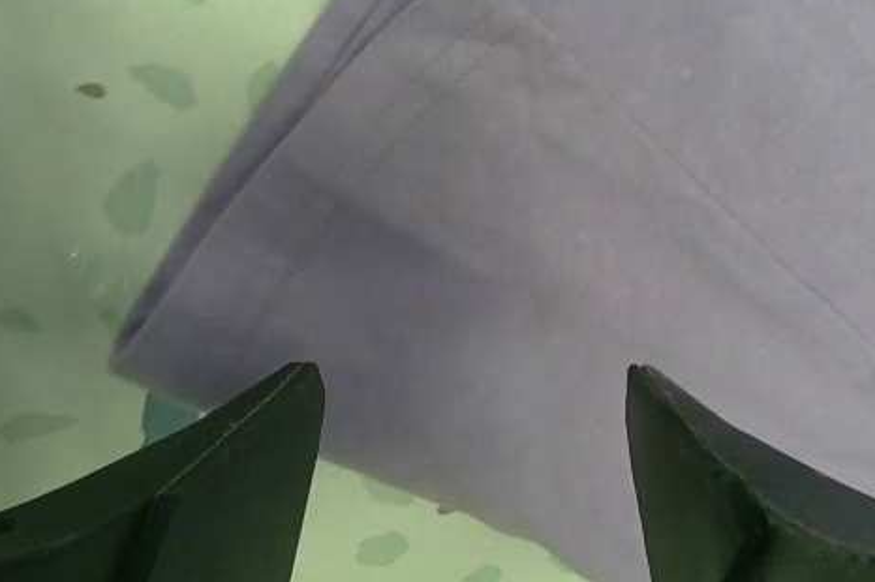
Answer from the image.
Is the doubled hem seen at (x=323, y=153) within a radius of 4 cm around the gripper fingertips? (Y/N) N.
